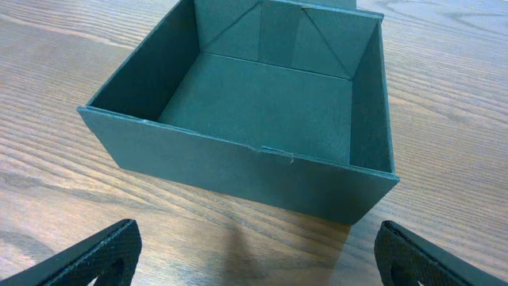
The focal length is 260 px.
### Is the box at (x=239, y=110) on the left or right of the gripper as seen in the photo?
Left for the box.

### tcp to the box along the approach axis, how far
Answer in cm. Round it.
About 19 cm.

